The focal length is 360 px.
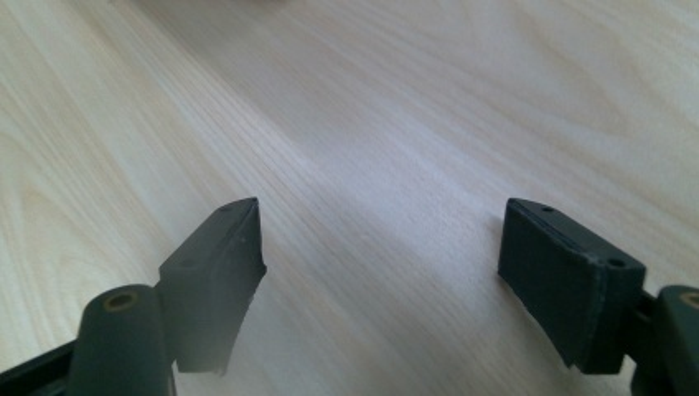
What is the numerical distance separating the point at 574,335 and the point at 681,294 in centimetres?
1.8

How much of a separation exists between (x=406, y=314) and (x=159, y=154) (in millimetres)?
112

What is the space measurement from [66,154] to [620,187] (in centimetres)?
20.6

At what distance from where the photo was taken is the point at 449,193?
0.116m

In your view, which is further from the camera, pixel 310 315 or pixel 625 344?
pixel 310 315

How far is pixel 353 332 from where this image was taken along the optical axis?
0.359ft

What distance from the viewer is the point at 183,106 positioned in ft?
0.480

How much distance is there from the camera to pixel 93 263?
133 mm

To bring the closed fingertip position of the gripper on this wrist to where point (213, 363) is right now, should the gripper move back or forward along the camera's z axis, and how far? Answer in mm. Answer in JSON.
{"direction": "back", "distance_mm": 43}

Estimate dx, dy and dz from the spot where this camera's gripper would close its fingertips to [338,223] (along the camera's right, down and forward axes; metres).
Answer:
(-0.012, 0.002, 0.008)

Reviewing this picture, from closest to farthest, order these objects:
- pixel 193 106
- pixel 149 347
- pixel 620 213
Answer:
1. pixel 149 347
2. pixel 620 213
3. pixel 193 106

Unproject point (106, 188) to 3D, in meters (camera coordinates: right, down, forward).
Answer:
(-0.096, -0.003, 0.141)

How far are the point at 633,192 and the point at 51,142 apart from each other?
21.9 centimetres

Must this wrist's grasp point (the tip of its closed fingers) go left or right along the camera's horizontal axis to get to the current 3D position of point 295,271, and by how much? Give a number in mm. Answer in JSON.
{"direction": "left", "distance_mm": 26}

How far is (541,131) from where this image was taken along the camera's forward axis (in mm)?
116

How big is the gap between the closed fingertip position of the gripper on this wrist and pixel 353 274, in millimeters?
20

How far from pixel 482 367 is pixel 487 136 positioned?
7.1cm

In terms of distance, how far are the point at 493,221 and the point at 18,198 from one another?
185mm

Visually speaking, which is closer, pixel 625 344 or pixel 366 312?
pixel 625 344

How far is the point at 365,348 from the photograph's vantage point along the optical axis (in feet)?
0.353

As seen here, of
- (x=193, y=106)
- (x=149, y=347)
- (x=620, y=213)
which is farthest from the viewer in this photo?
(x=193, y=106)

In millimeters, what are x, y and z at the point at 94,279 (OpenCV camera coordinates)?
(-93, 30, 130)

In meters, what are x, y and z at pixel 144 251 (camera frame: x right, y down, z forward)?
(-0.075, 0.020, 0.130)

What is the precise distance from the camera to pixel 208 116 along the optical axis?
0.143 metres

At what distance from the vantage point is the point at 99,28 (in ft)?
0.554

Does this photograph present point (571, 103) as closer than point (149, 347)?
No

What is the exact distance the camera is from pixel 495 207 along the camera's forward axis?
0.112 metres
